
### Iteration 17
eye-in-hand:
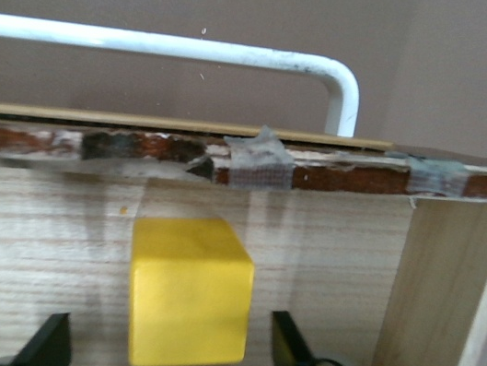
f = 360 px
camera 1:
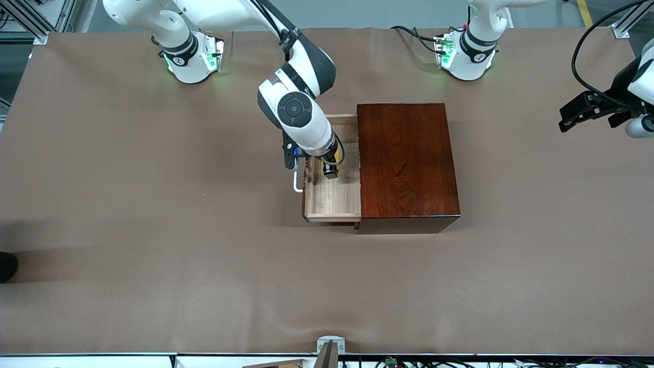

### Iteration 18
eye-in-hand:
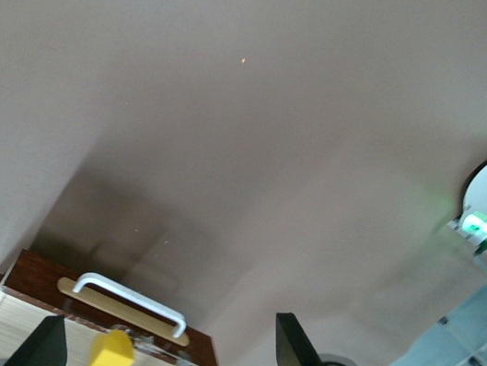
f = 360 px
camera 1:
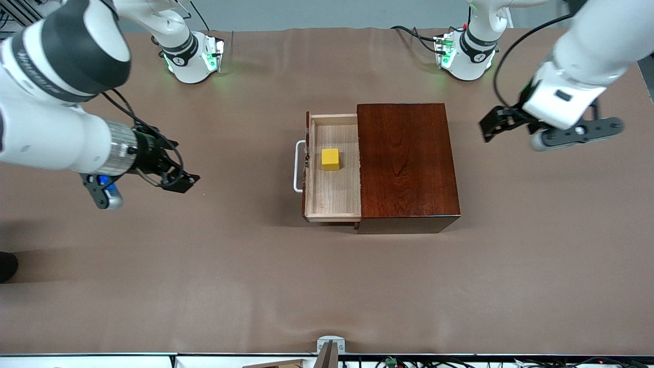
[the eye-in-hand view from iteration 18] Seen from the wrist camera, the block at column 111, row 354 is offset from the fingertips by 98mm to the left.
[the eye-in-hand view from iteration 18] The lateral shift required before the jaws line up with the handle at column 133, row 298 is 67mm to the left.
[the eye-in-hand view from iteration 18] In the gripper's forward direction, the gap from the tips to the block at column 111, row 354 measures 296mm.
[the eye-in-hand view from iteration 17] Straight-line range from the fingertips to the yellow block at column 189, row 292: 41mm.
